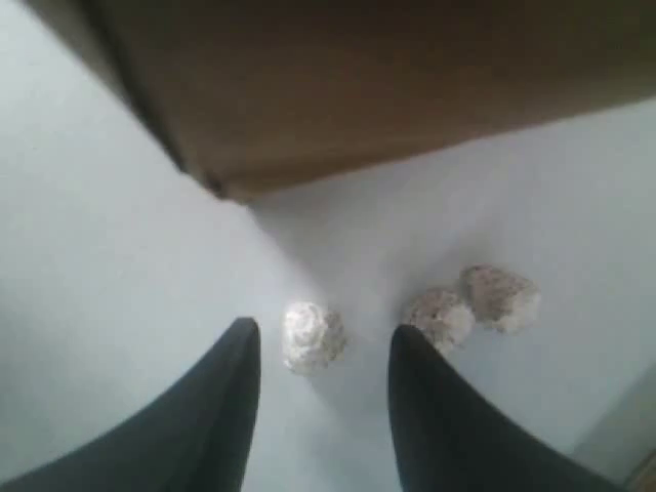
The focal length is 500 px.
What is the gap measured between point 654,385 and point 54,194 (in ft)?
0.587

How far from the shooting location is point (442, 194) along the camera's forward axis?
146mm

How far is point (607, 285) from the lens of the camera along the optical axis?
0.153 m

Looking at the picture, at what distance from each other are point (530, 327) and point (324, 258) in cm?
6.4

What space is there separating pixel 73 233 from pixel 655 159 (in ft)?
0.556

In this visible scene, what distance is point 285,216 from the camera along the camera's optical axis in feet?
0.455

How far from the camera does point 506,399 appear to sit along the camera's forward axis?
147 millimetres

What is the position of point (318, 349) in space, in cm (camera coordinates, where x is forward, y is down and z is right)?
(12.9, 3.2, -0.2)

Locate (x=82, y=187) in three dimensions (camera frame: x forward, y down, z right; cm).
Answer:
(13.1, -0.9, -6.3)

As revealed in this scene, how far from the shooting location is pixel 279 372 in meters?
0.137

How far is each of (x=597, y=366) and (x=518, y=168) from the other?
0.063 metres

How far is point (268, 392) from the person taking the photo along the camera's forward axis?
136 mm

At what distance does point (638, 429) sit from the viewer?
152 millimetres

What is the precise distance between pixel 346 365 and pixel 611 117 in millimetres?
109

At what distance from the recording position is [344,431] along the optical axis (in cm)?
13.9

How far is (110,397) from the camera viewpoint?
0.130 m

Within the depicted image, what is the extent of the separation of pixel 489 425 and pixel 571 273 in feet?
0.302

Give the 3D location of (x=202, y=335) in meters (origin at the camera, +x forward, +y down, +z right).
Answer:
(0.134, 0.030, -0.033)
